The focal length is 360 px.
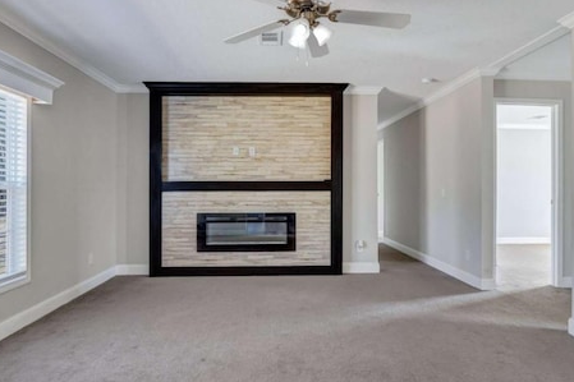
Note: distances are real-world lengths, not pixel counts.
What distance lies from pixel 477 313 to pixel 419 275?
144 centimetres

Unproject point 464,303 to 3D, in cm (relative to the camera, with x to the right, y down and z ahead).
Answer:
(178, 112, 361)

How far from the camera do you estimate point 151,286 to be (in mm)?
4205

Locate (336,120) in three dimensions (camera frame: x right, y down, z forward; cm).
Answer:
(66, -93, 472)

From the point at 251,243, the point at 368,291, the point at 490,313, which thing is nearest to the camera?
the point at 490,313

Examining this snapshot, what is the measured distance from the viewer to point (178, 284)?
170 inches

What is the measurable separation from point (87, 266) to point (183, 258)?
1.09 metres

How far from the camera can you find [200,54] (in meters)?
3.54

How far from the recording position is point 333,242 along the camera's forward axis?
475cm

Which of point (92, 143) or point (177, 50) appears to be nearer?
point (177, 50)

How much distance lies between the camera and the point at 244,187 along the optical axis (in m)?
4.70

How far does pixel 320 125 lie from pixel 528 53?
2.35 m

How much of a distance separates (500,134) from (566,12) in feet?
18.3

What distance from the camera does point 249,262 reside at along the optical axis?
473 cm

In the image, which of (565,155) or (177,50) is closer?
(177,50)

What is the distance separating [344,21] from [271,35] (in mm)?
984

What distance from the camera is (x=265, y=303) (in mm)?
3602

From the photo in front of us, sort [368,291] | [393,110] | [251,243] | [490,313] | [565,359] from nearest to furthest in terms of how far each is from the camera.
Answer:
[565,359] → [490,313] → [368,291] → [251,243] → [393,110]

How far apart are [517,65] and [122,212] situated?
16.6 ft

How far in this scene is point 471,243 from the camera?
14.2ft

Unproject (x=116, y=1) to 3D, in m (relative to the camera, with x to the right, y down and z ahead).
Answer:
(-1.19, -1.33, 2.51)

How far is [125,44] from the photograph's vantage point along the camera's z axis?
329 cm

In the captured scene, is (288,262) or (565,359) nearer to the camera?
(565,359)
